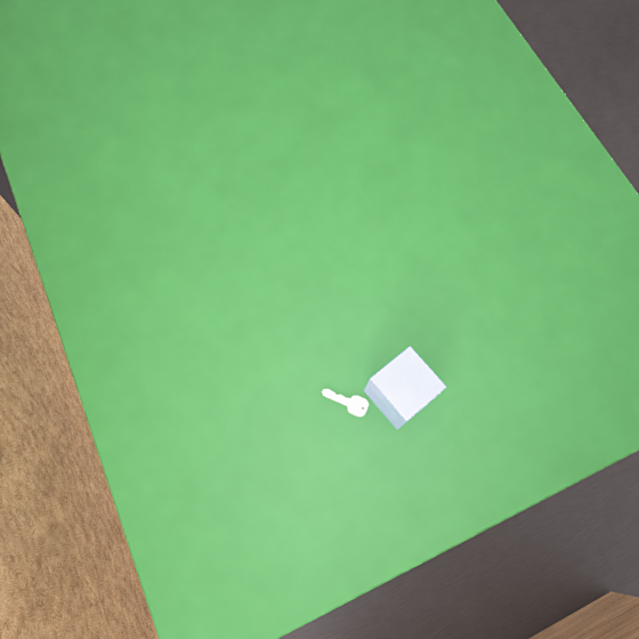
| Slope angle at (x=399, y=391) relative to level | 0 deg |
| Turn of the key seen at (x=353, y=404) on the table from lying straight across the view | 23 deg |
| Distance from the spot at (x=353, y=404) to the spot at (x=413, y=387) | 8 cm |
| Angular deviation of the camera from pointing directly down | 20 deg |
